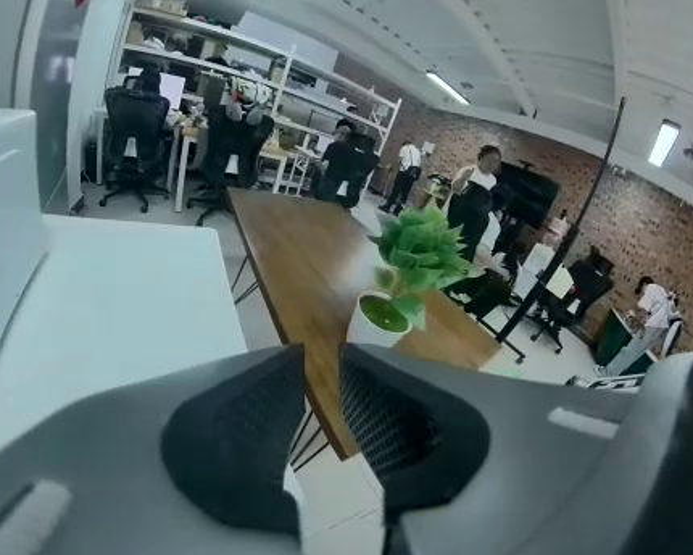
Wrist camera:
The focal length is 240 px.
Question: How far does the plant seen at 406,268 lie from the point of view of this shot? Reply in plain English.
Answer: It's roughly 0.4 meters from the lens.

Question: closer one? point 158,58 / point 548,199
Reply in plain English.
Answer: Point 158,58 is in front.

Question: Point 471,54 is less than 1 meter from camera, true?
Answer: no

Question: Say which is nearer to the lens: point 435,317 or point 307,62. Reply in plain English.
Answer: It's point 435,317.

